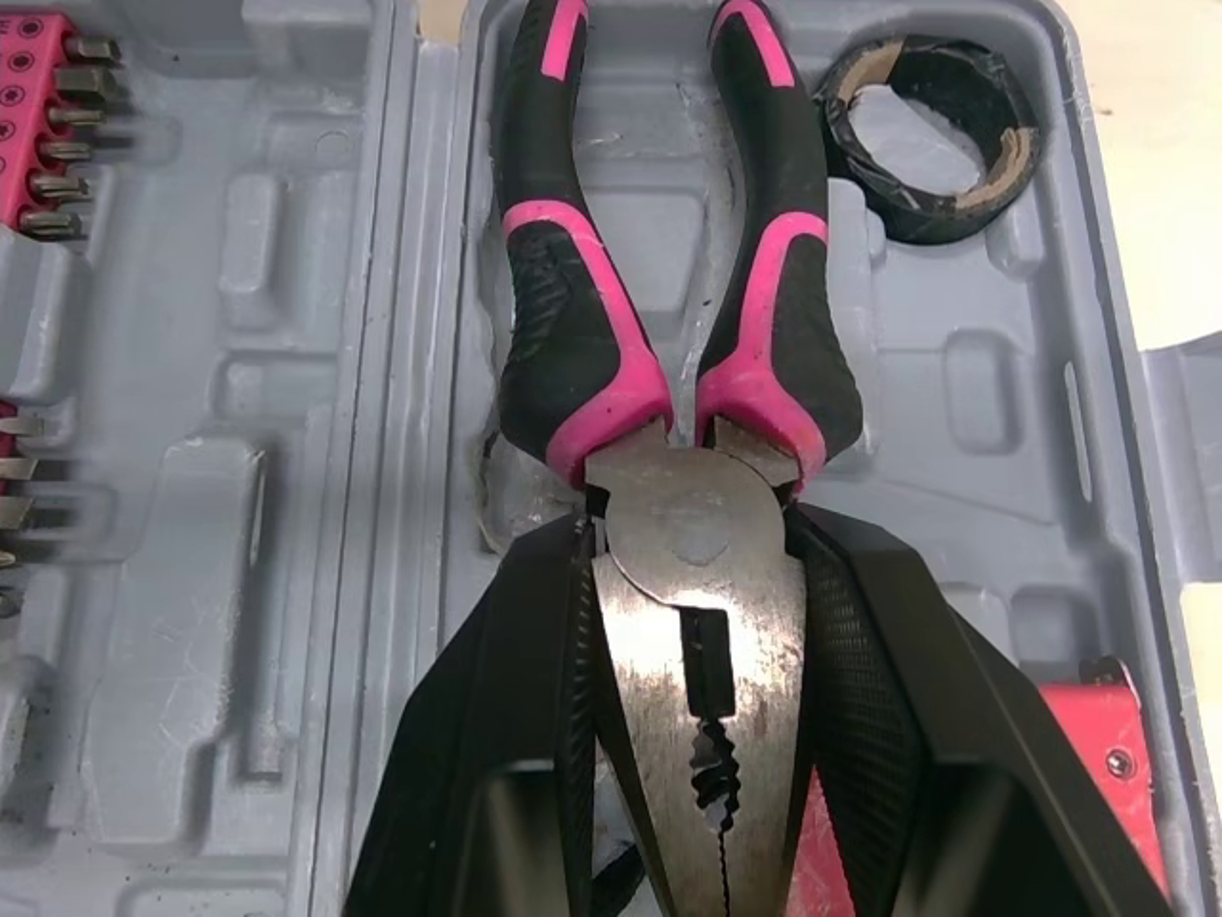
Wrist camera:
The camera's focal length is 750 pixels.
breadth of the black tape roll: 1.7 in
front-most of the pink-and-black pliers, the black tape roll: the pink-and-black pliers
